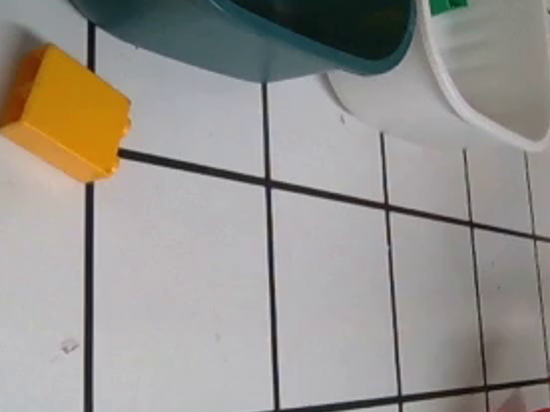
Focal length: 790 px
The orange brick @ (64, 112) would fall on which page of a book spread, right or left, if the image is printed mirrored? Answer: right
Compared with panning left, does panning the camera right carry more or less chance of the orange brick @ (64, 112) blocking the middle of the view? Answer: less
